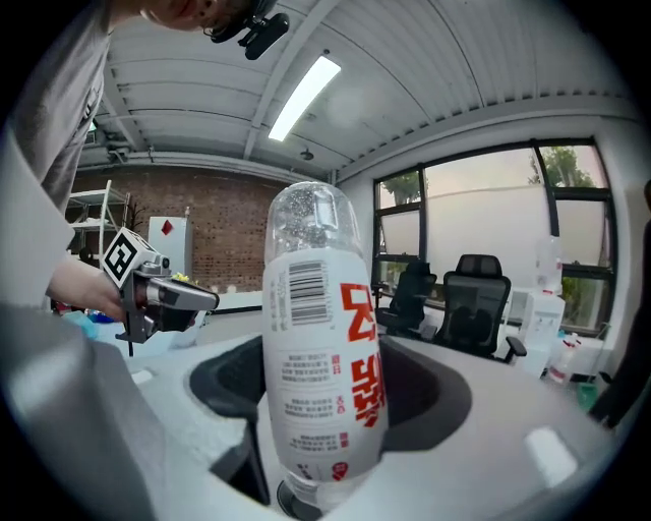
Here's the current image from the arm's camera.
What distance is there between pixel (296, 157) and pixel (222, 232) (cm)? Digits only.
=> 195.4
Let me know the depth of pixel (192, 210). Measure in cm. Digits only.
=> 200.7
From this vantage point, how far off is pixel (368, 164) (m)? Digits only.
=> 2.433
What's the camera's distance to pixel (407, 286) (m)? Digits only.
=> 1.894
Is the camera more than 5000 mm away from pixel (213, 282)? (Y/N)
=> N
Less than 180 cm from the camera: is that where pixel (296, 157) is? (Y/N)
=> N
